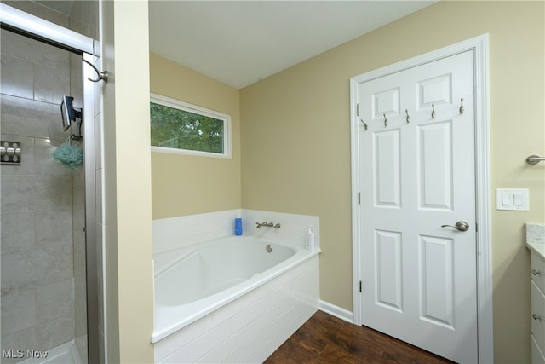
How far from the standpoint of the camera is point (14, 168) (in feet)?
4.42

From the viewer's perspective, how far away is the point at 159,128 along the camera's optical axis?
77.7 inches

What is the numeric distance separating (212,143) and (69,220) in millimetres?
1402

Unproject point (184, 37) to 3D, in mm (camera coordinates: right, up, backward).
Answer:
(-727, 1194, -1719)

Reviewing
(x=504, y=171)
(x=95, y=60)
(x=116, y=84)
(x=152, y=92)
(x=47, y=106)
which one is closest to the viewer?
(x=116, y=84)

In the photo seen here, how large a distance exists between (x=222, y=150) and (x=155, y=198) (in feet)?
3.11

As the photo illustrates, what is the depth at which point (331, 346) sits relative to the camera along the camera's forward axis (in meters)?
1.53

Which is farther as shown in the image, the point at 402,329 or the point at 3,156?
the point at 402,329

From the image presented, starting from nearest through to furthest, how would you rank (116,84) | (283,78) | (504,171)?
(116,84), (504,171), (283,78)

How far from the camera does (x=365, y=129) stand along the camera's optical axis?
1.72 m

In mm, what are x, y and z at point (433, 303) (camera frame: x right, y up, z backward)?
(1118, -844, -1443)

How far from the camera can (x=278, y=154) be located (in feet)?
7.53

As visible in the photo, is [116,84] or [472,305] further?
[472,305]

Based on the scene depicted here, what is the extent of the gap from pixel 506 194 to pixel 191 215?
2.43 m

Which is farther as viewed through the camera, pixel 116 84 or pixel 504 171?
pixel 504 171

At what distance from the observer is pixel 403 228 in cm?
157

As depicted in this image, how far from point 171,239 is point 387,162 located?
6.65ft

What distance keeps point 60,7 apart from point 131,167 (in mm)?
1708

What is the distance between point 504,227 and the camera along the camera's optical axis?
4.03 feet

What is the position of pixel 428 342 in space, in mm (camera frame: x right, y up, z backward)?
(1097, -1124, -1463)

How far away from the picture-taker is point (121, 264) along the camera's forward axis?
2.66 feet

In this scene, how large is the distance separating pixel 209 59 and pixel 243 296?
2079 mm

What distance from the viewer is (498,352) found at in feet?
4.09
